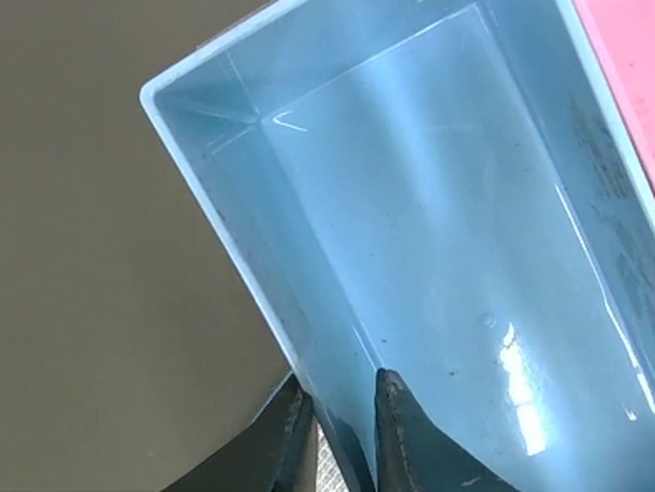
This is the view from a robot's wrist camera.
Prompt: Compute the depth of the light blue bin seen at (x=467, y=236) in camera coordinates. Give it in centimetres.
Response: 18.8

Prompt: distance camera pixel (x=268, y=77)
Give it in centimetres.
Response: 15.8

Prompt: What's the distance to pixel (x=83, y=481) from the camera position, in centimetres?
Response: 21.8

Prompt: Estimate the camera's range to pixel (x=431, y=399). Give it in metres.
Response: 0.195

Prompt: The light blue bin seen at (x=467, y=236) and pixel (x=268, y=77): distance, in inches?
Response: 2.9

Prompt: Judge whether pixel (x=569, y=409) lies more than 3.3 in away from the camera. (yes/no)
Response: Yes.

